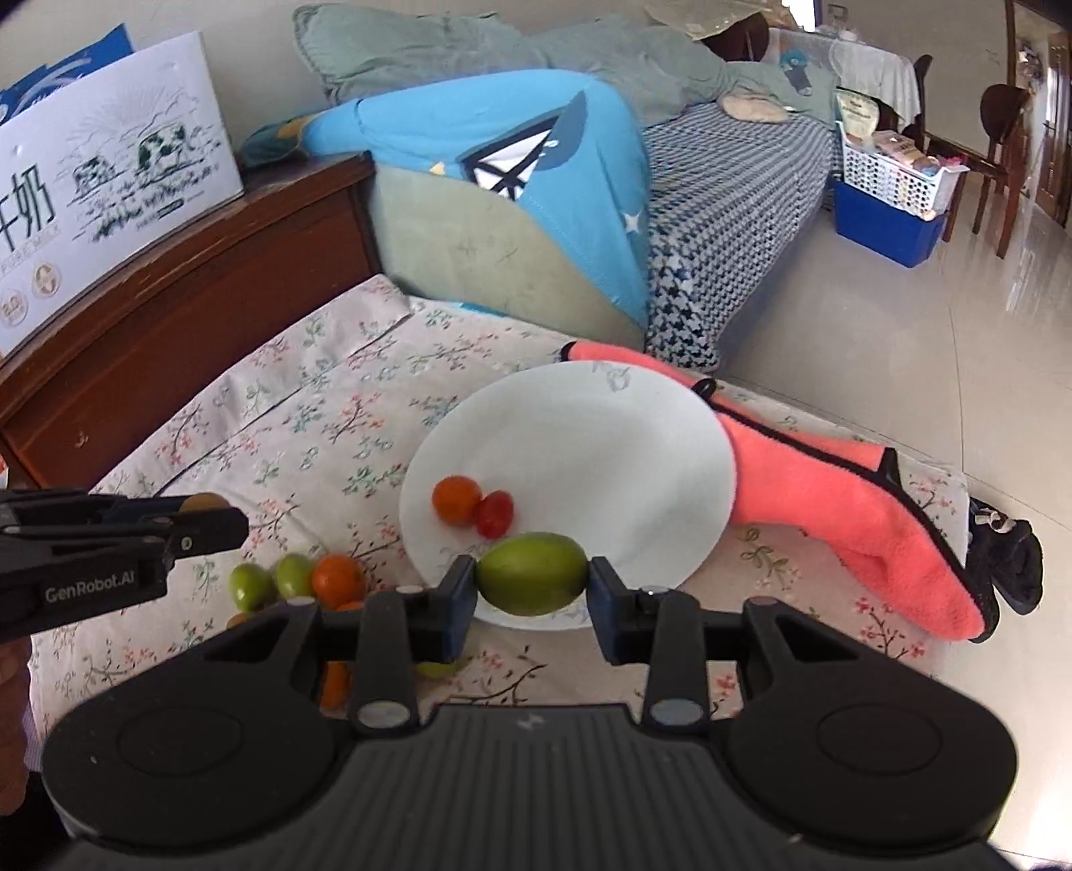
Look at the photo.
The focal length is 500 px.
Drawing a vertical line through the green fruit at pixel (530, 575), how many of the orange tomato at pixel (336, 579) and the green fruit at pixel (530, 575) lie strictly to its right in the picture: none or one? -> none
For a person facing the camera, which one is on their left, the green fruit at pixel (530, 575) or the orange tomato at pixel (336, 579)? -> the green fruit
